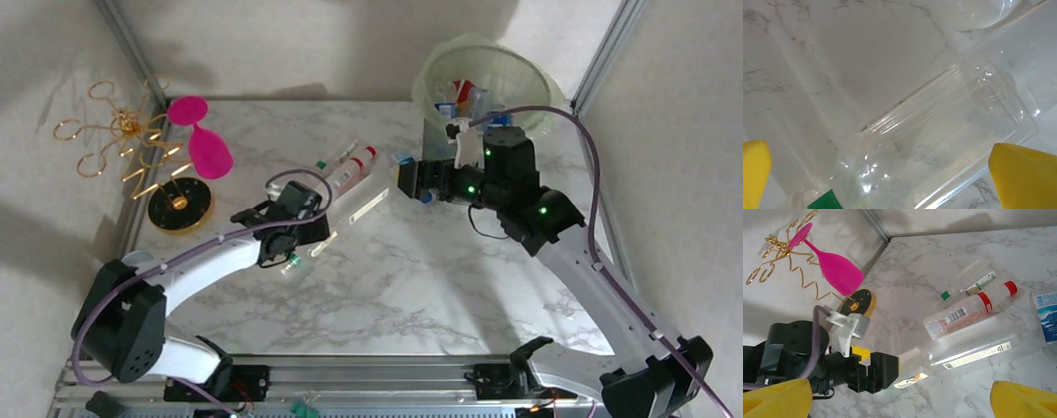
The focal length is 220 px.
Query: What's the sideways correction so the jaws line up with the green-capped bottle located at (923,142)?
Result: Something like 1.3 inches right.
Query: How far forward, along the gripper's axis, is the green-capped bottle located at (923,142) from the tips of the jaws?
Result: Approx. 2.4 inches.
